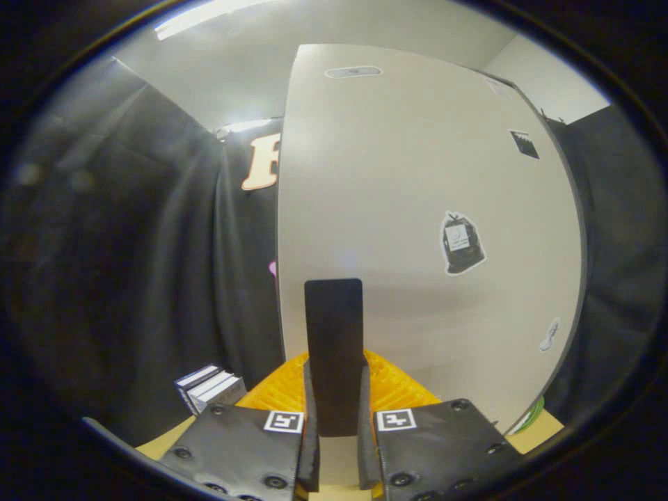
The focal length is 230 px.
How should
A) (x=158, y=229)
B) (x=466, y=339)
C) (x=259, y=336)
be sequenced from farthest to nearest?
(x=259, y=336) > (x=158, y=229) > (x=466, y=339)

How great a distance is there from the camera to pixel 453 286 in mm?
161

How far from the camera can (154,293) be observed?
560 millimetres

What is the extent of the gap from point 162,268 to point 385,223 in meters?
0.767

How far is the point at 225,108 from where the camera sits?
1.592 m

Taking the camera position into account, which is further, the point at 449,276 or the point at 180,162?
the point at 180,162

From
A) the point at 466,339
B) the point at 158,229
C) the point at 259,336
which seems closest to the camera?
the point at 466,339

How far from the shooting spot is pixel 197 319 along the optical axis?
712 mm

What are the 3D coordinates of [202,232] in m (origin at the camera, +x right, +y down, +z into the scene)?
(-0.532, -0.091, 0.816)

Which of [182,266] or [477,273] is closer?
[477,273]

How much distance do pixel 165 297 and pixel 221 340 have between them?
1.081ft

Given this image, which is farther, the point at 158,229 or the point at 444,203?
the point at 158,229

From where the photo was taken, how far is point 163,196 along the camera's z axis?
0.626 m

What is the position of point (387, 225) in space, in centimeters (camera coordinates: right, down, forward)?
(3.9, -2.1, 16.5)

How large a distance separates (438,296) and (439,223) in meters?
0.066

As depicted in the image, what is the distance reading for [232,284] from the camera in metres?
0.816

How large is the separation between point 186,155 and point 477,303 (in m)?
1.031

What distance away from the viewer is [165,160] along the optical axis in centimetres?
59.5

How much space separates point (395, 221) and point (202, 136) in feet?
3.431

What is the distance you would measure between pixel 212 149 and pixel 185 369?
107.1cm

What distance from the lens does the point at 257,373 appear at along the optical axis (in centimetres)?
75.0

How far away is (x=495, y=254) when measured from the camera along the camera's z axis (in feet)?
0.533

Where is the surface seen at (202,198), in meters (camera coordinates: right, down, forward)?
(-0.550, -0.253, 0.818)
